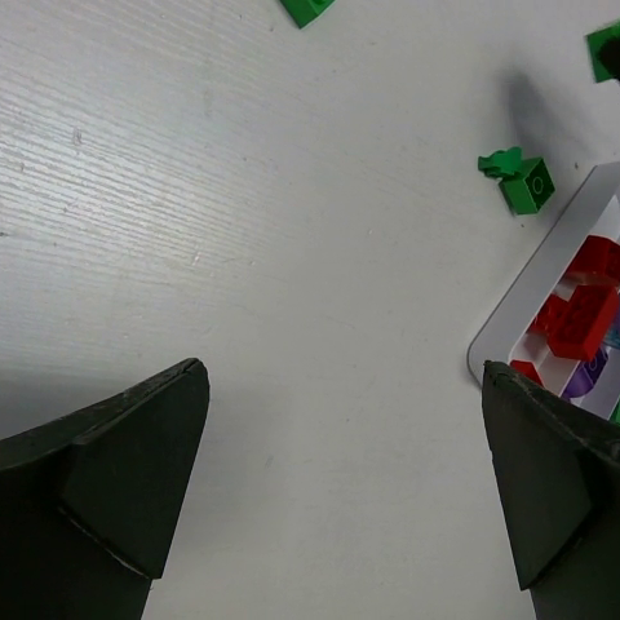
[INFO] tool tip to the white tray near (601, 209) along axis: 25.8 centimeters
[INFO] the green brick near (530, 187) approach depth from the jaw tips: 24.1 centimeters
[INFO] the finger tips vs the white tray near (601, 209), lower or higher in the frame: lower
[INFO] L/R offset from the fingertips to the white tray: right 20.6 centimeters
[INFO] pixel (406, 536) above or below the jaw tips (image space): below
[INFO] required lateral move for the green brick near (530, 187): right
